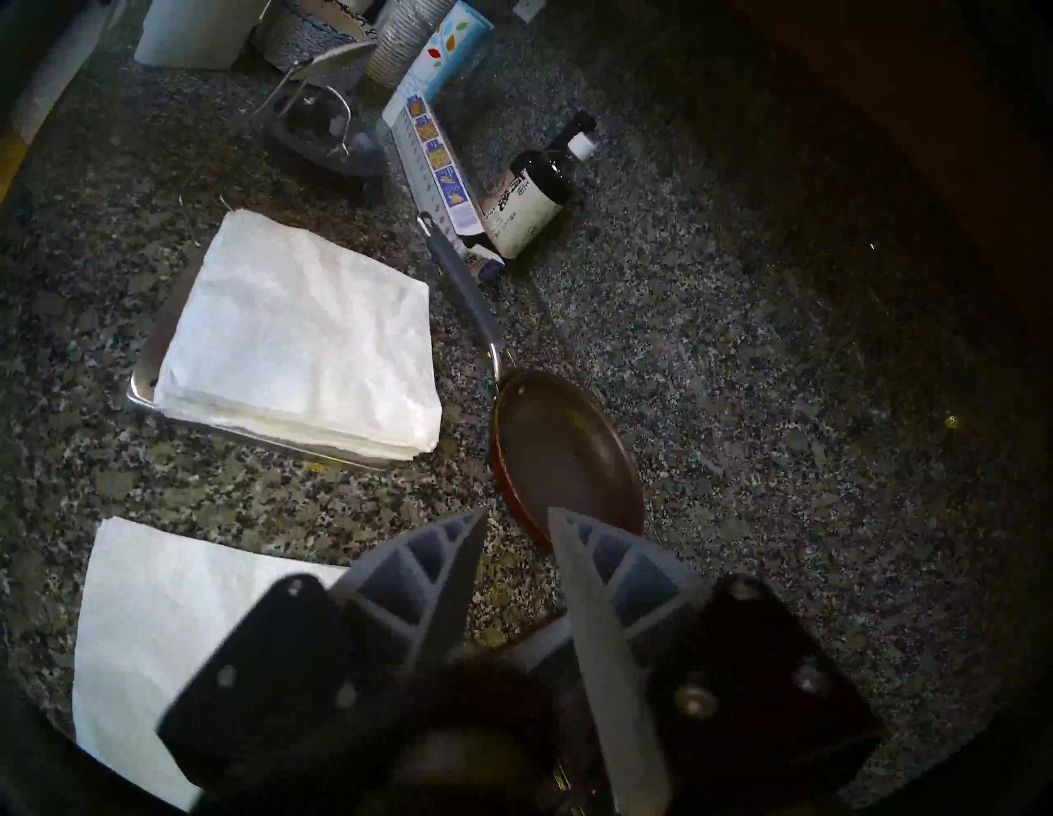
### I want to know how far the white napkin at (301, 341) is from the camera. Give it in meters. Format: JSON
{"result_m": 0.251}

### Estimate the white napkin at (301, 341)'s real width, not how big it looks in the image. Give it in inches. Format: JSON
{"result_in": 6.8}

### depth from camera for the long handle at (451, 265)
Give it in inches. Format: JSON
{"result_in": 15.0}

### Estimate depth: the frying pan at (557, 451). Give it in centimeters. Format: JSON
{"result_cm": 42.8}

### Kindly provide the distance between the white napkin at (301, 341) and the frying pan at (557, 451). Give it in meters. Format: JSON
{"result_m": 0.270}

